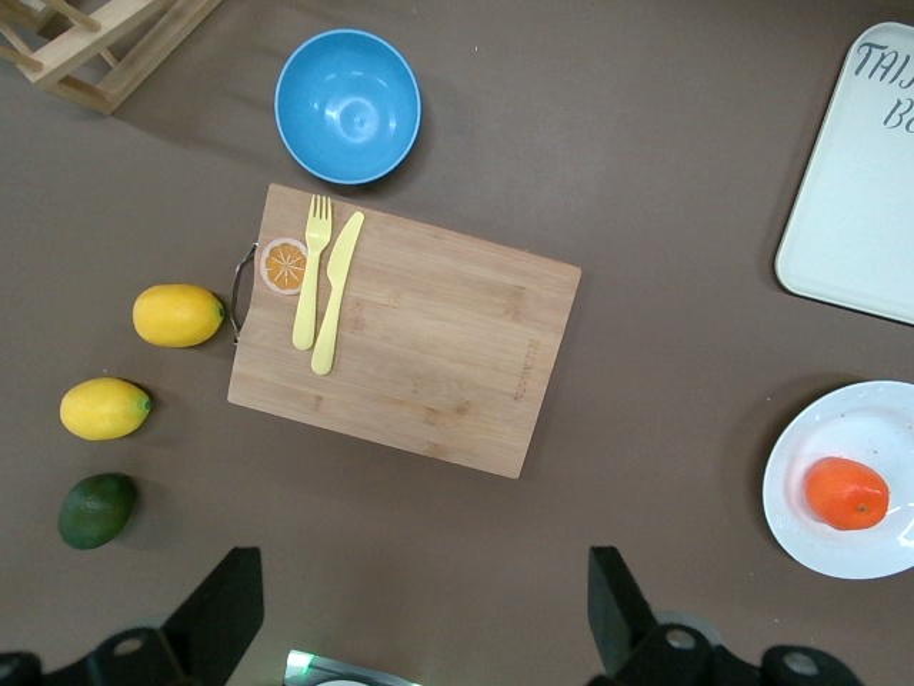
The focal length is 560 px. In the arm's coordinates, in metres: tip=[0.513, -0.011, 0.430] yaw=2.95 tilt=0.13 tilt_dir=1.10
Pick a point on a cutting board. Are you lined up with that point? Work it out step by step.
Cutting board: at (452, 320)
Spot straight below the gripper: (465, 323)
Gap right in the picture ≈ -0.015 m
Gap up in the picture ≈ 0.002 m
Picture right, in the arm's axes = (cos(yaw), sin(yaw)) = (cos(2.95), sin(2.95)) = (-0.982, 0.190)
Picture up, in the arm's axes = (-sin(yaw), cos(yaw)) = (-0.190, -0.982)
Move = gap right · picture right + gap up · picture up = -0.015 · (-0.982, 0.190) + 0.002 · (-0.190, -0.982) = (0.014, -0.005) m
Goal = tip + move = (0.513, -0.011) + (0.014, -0.005) = (0.527, -0.016) m
Length of the move = √(0.014² + (-0.005)²) = 0.015 m
Lined up (within 0.02 m)? 0.015 < 0.02, so yes
